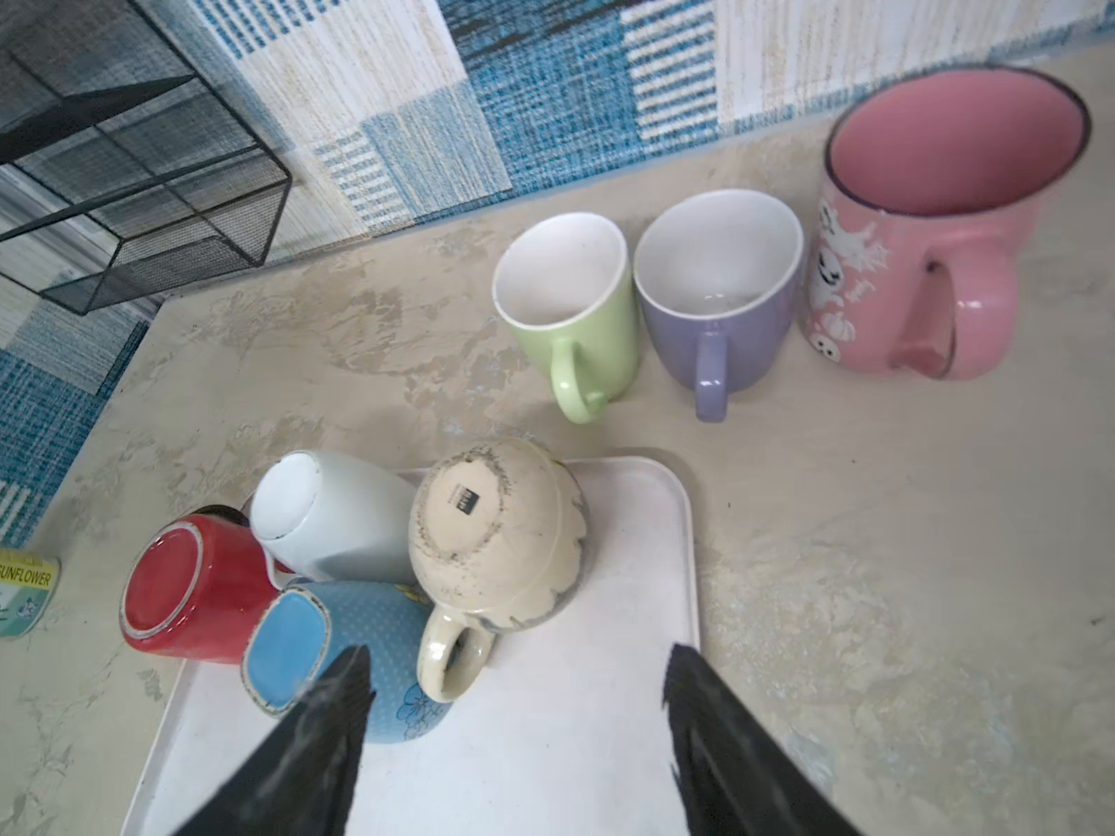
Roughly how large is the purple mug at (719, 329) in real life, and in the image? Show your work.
Physical size ≈ 12.9 cm
Opposite edges: (719, 191), (719, 421)
Size in the image = 421 - 191 = 230 px
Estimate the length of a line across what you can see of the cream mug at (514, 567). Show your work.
Physical size ≈ 9.1 cm
Opposite edges: (415, 573), (586, 563)
Size in the image = √((586 - 415)² + (573 - 563)²) = 171 px
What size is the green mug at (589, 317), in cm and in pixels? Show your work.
Physical size ≈ 11.7 cm
Opposite edges: (530, 228), (631, 381)
Size in the image = √((631 - 530)² + (381 - 228)²) = 183 px
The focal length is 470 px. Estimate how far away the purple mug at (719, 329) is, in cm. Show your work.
Depth = focal length · physical size / size in the image = 470 · 12.9 / 230 = 26.4 cm
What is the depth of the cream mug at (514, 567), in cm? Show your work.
Depth = focal length · physical size / size in the image = 470 · 9.1 / 171 = 25.0 cm
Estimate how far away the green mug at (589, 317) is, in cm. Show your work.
Depth = focal length · physical size / size in the image = 470 · 11.7 / 183 = 30.0 cm
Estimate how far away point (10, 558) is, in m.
0.482
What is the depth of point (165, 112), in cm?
49.4
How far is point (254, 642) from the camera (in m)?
0.242
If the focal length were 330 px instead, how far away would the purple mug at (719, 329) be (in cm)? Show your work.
Depth = focal length · physical size / size in the image = 330 · 12.9 / 230 = 18.5 cm
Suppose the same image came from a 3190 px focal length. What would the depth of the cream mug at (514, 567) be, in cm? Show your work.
Depth = focal length · physical size / size in the image = 3190 · 9.1 / 171 = 169.8 cm
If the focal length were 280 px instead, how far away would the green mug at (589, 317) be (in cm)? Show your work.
Depth = focal length · physical size / size in the image = 280 · 11.7 / 183 = 17.9 cm
